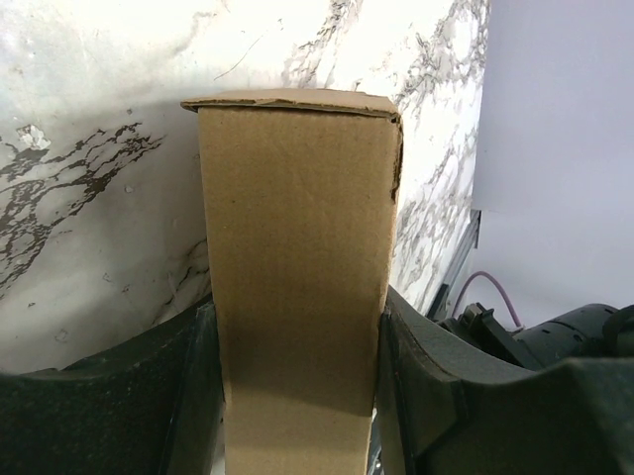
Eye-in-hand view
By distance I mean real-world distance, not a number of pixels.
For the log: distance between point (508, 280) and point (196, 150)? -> Roughly 80.0 cm.
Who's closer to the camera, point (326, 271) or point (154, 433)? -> point (154, 433)
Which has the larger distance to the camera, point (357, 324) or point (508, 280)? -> Point (508, 280) is the more distant one.
